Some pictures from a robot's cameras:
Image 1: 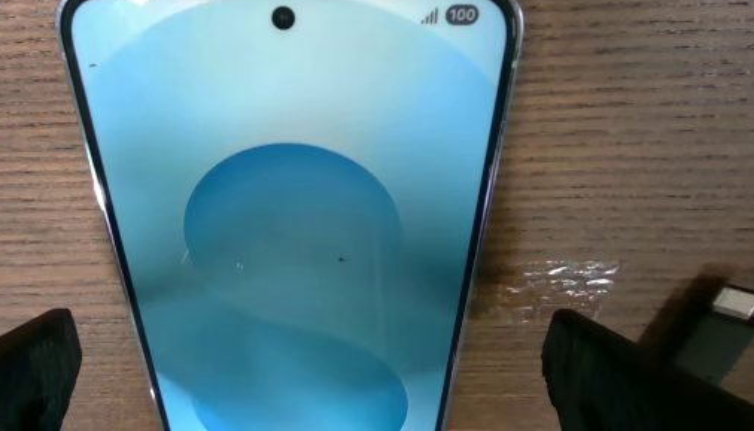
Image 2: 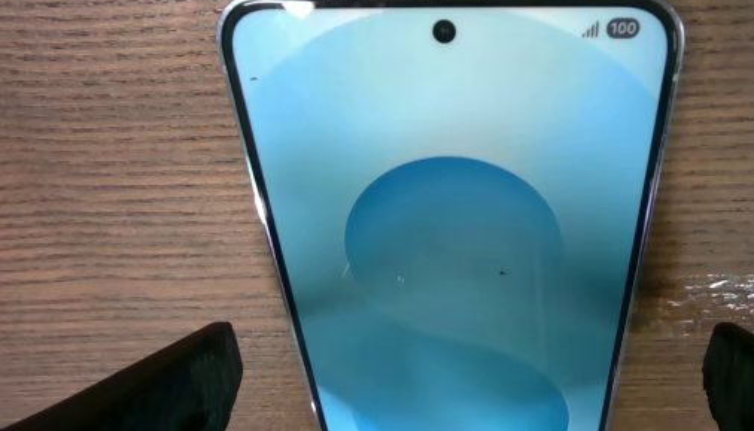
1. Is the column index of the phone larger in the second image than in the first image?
yes
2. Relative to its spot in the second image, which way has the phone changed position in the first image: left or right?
left
